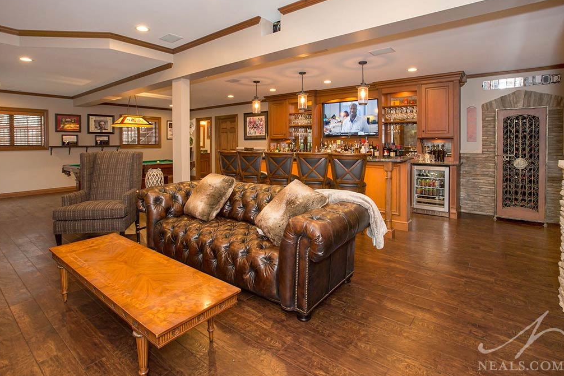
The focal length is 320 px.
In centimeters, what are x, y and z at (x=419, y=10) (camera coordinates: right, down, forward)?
(113, -145, 259)

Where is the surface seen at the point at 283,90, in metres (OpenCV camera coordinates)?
(0.05, -2.34, 7.63)

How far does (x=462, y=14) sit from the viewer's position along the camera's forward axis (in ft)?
8.38

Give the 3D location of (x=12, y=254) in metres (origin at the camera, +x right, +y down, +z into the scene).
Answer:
(-3.01, 0.75, 3.59)

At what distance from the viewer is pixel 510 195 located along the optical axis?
18.1 ft

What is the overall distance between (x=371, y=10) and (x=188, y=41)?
8.76 ft

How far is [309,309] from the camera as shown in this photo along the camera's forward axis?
2236mm

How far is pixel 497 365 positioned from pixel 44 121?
10191 millimetres

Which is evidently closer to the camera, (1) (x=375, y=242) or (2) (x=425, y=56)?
(1) (x=375, y=242)

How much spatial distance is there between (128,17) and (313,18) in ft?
6.81

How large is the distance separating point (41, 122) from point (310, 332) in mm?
9277

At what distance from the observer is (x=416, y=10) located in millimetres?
2601

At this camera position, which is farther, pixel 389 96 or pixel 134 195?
pixel 389 96

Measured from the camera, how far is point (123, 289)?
5.98 feet

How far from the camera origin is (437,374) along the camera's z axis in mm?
1724

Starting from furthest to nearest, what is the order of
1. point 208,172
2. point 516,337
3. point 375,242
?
point 208,172
point 375,242
point 516,337

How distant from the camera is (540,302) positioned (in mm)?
2498

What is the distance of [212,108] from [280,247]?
9059mm

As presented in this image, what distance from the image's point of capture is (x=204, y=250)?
8.83ft

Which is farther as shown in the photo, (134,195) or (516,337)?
(134,195)

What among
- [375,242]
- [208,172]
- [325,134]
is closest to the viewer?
[375,242]

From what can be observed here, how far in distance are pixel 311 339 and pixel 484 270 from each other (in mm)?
2134

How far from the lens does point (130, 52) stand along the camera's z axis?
173 inches
